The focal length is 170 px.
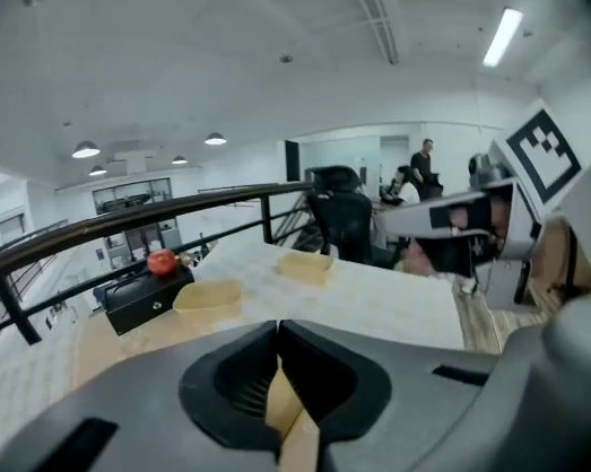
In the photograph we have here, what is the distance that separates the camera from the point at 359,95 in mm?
2920

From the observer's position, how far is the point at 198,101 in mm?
3114

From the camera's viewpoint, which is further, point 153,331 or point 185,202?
point 185,202

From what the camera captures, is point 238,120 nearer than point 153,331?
No

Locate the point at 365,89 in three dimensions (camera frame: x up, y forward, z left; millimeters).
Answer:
(3016, 2815, -1518)

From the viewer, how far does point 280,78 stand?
121.66 inches

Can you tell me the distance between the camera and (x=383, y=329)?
1.027 ft

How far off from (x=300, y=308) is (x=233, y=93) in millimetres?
4846

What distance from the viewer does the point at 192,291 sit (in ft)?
1.301

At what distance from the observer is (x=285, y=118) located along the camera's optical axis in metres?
3.918

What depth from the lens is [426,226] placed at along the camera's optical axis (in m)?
0.126

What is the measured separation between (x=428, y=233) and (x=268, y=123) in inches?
204.13

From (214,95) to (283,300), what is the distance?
15.823 feet

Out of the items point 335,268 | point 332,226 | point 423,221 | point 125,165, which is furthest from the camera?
point 125,165

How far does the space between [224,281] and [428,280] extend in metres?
0.603

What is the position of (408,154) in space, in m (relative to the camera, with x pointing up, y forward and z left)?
(2.523, 4.588, -3.549)

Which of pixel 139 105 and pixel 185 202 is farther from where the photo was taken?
pixel 139 105

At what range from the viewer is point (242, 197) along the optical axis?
946 millimetres

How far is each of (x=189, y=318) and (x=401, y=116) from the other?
4225 mm

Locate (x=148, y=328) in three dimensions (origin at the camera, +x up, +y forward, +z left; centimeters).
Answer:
(-22.1, 28.9, 34.2)

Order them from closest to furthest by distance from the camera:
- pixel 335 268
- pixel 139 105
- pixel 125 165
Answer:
1. pixel 335 268
2. pixel 139 105
3. pixel 125 165

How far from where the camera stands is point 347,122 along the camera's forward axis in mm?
3309

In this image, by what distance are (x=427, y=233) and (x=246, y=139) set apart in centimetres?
576.5
